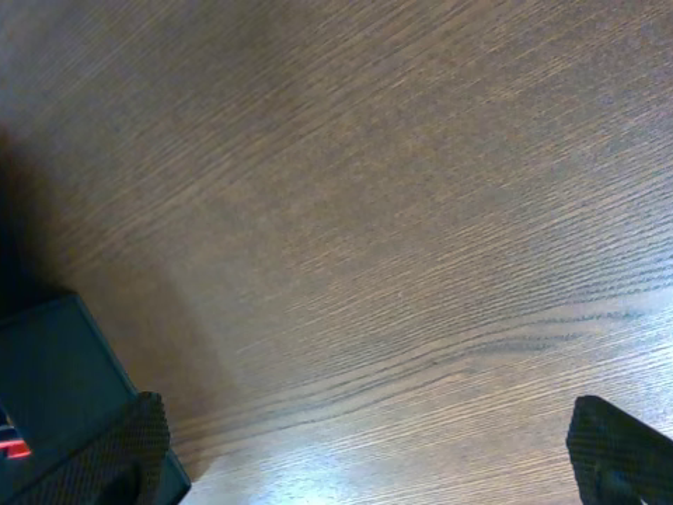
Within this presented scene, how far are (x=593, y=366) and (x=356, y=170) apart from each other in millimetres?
175

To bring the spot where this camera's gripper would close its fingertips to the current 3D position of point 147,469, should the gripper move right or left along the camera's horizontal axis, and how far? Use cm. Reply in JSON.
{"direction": "left", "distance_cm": 4.3}

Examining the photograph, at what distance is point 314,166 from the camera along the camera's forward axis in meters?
0.27

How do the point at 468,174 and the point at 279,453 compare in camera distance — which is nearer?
the point at 468,174

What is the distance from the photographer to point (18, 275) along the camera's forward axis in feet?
1.23

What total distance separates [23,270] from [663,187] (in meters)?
0.44

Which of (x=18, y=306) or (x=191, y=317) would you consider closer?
(x=191, y=317)

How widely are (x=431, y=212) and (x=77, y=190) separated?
249 millimetres

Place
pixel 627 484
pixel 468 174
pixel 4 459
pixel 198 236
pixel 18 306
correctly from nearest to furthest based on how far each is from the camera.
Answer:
1. pixel 627 484
2. pixel 468 174
3. pixel 198 236
4. pixel 18 306
5. pixel 4 459

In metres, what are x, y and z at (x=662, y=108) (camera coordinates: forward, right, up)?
(0.205, 0.156, 0.069)

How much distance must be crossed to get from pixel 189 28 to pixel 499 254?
0.22m

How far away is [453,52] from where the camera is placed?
0.23 meters

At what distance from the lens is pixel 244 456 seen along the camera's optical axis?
0.35m

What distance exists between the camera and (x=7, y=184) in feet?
1.16

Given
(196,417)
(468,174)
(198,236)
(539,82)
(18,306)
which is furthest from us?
(18,306)

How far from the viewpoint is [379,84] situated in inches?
9.66

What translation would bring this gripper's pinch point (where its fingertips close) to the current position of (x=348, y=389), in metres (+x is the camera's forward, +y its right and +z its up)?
(0.209, 0.002, -0.057)

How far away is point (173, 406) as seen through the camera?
36.0 cm

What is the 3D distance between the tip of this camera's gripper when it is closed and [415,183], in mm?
179

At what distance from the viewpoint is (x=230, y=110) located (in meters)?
0.28

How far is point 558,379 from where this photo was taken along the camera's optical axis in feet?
0.84

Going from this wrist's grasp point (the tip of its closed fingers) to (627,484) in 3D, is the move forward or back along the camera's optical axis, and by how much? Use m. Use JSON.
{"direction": "back", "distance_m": 0.023}

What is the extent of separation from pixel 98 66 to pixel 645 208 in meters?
0.33

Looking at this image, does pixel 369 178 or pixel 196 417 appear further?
pixel 196 417

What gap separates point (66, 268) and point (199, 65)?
0.19 meters

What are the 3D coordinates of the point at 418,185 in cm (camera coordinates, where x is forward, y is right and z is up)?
(25.3, 4.7, 3.7)

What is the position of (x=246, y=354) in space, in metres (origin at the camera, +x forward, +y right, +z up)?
(0.323, -0.062, -0.071)
